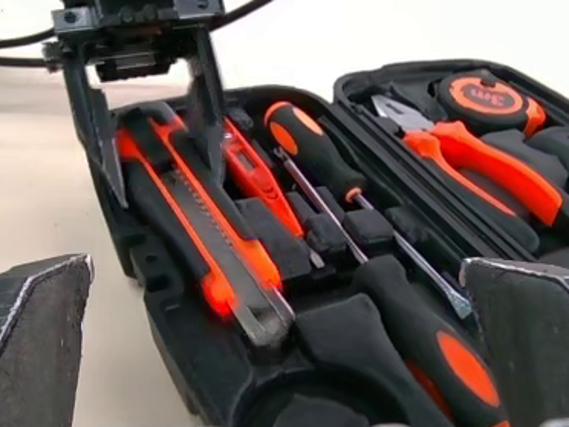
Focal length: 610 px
Q1. Find the depth of pixel (415, 189).
A1. 29.9 cm

Q2. If you measured straight from pixel (363, 222) to pixel (415, 189) with a ruler, what would you get?
A2. 3.6 cm

Q3. Any idea how far pixel (260, 288) is from pixel (435, 381)?
A3. 7.2 cm

Q4. Please tell me the depth of pixel (363, 222) as seen from the camera.
A4. 28.2 cm

Q5. So how far away from us is pixel (259, 277) in this picture?
A5. 23.5 cm

Q6. What distance is there between pixel (288, 277) and pixel (259, 277)?
A6. 2.2 cm

Q7. How far away does pixel (260, 288) sit from the point where this was shot?
A7. 23.2 cm

Q8. I'd like the distance from the camera to pixel (435, 381).
A8. 21.7 cm

